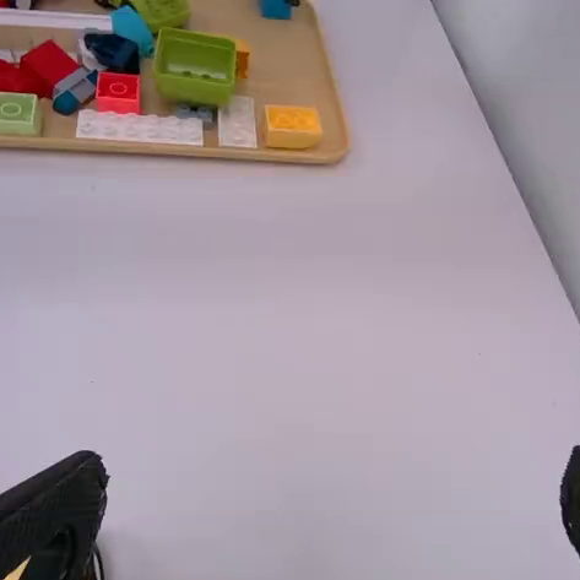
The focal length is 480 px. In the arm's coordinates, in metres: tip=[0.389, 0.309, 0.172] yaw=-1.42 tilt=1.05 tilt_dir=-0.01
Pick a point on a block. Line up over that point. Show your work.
Block: pixel (10, 113)
Spot straight below the gripper: (240, 563)
Gap right in the picture ≈ -0.203 m
Gap up in the picture ≈ 0.290 m
Picture right, in the arm's axes = (cos(yaw), sin(yaw)) = (cos(-1.42), sin(-1.42)) = (0.150, -0.989)
Picture up, in the arm's axes = (-sin(yaw), cos(yaw)) = (0.989, 0.150)
Move = gap right × picture right + gap up × picture up = -0.203 × (0.150, -0.989) + 0.290 × (0.989, 0.150) = (0.256, 0.244) m
Target = tip + move = (0.389, 0.309) + (0.256, 0.244) = (0.645, 0.553) m
Length of the move = √(0.256² + 0.244²) = 0.354 m
Lined up already (within 0.02 m)? 0.354 ≥ 0.02, so no
